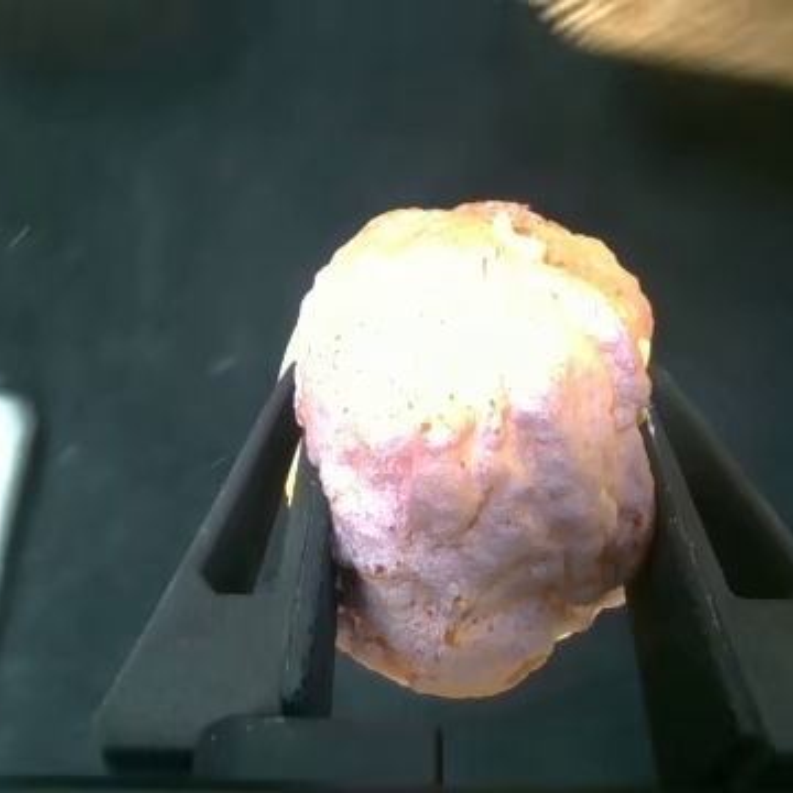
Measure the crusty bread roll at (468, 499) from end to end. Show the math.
Physical span ≈ 7.1 cm
Edge pixels: (468, 205), (468, 694)
Apparent span = 694 - 205 = 489 px
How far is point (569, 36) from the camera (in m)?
0.18
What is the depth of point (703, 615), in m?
0.08
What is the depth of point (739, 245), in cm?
19.0
